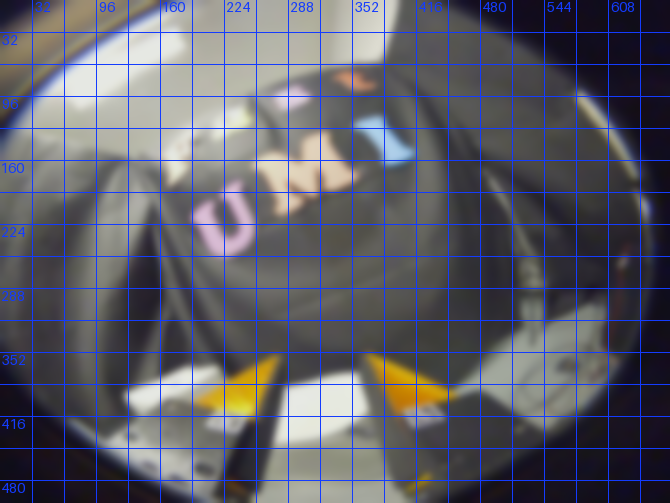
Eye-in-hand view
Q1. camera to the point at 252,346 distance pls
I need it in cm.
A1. 72.6

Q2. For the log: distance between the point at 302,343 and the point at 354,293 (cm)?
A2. 27.2

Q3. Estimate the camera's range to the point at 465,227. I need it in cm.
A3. 72.1

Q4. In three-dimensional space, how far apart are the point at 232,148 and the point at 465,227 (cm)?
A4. 108.6

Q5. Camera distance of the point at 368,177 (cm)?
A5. 78.9

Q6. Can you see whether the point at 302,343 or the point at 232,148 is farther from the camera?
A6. point at 232,148

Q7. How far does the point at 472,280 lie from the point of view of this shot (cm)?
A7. 70.2

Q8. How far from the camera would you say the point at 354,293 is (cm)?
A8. 72.5

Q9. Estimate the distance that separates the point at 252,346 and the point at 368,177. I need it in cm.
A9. 83.7

